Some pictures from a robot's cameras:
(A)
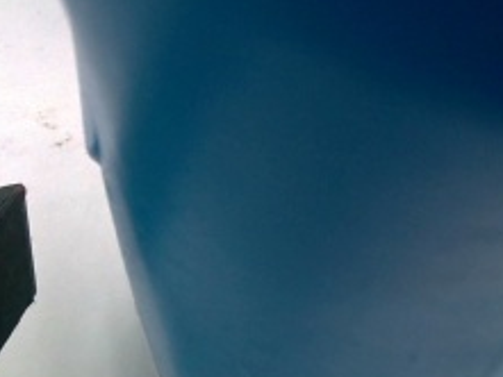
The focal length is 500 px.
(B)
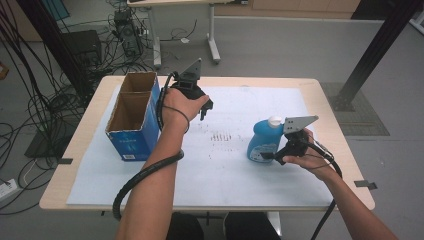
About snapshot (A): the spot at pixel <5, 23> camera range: 268 mm
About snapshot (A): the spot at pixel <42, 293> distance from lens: 168 mm
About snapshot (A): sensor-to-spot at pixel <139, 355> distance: 158 mm
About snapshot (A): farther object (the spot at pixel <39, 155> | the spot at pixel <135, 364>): the spot at pixel <39, 155>
